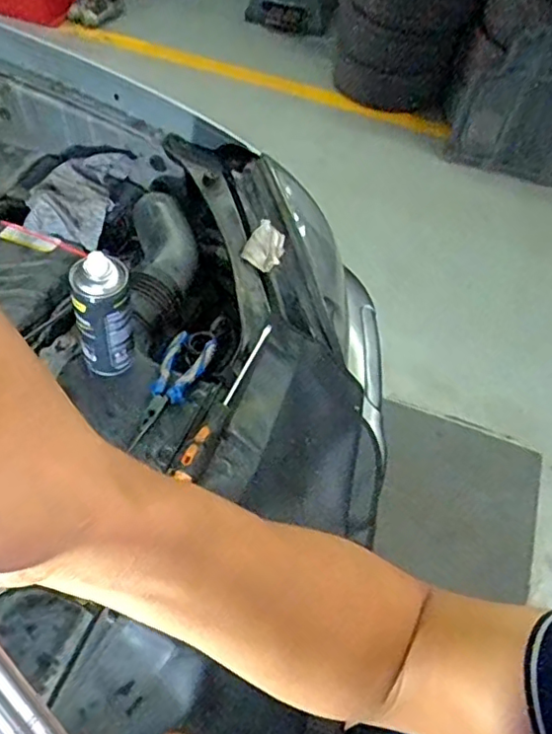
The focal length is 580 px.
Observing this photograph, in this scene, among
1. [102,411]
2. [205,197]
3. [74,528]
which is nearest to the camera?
[74,528]

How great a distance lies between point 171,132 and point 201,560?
2.979ft

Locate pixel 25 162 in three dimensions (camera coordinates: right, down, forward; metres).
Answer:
(-0.476, -0.389, 1.097)

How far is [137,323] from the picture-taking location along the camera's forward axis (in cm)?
79.6

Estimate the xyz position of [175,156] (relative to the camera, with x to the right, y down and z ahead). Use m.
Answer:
(-0.171, -0.358, 0.985)

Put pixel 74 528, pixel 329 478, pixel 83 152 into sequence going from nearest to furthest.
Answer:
pixel 74 528
pixel 329 478
pixel 83 152

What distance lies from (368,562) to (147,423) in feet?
1.39

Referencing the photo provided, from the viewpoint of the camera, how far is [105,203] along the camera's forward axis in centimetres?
98.1

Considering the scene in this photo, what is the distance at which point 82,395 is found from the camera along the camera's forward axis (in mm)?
756

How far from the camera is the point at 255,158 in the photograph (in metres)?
0.94

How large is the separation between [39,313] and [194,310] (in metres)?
0.24

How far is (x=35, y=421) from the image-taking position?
173 mm

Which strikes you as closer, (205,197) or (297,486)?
(297,486)

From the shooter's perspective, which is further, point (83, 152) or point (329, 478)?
point (83, 152)

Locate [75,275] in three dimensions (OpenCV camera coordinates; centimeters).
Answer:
(-21.8, -9.9, 63.1)

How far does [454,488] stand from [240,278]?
122.6 centimetres

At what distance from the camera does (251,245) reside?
892mm

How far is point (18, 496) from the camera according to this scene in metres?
0.16

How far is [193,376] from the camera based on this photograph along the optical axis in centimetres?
74.7

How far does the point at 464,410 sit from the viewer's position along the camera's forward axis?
2.04 metres

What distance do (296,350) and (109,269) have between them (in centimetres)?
31.1

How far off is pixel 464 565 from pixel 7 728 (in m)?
1.78
